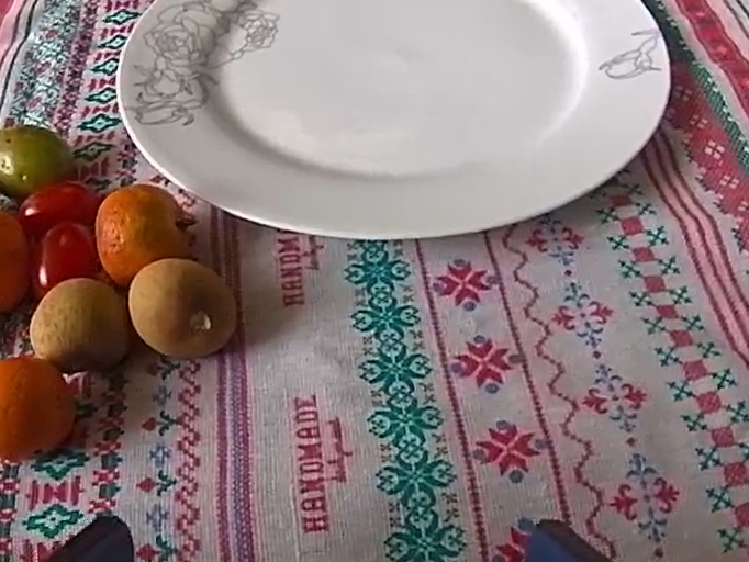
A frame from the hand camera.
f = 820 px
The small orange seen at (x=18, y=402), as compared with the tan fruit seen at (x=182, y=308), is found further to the left in the image.
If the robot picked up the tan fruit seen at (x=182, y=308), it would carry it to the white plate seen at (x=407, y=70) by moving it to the right in the frame.
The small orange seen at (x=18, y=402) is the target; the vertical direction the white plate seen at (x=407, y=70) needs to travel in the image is down.
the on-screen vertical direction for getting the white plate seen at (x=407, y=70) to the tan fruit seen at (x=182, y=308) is down
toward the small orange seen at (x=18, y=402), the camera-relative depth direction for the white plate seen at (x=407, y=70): closer
